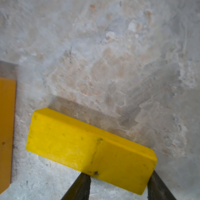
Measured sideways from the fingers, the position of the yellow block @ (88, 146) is 2 cm to the left.
